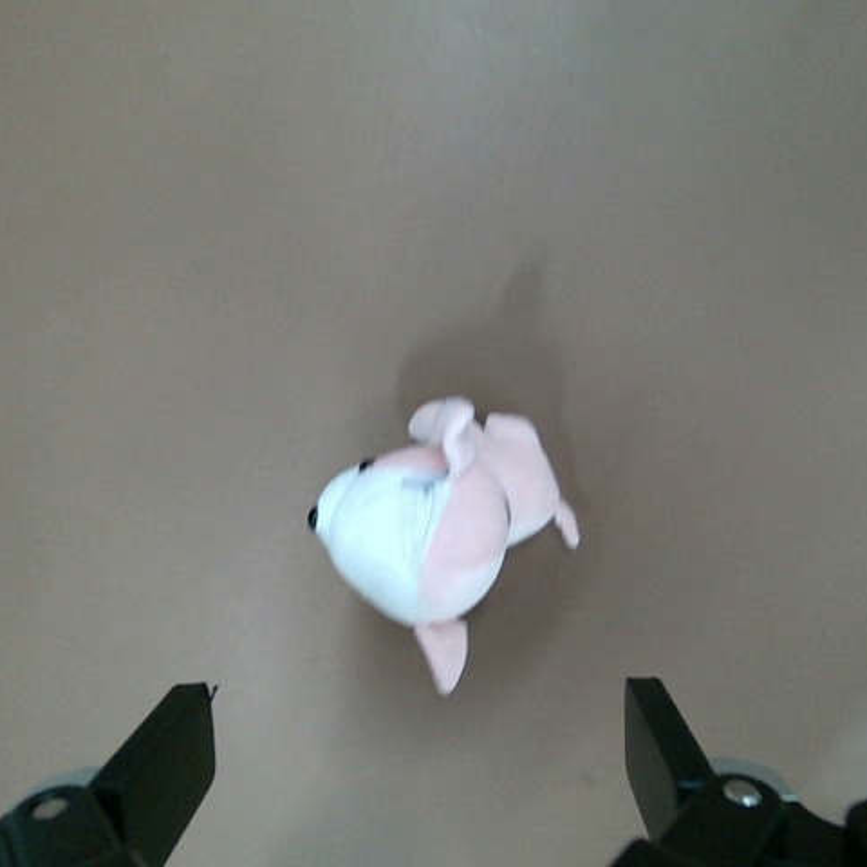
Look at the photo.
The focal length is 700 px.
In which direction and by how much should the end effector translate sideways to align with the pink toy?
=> left by 0.5 inches
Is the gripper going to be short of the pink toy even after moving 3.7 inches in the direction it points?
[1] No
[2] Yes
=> 2
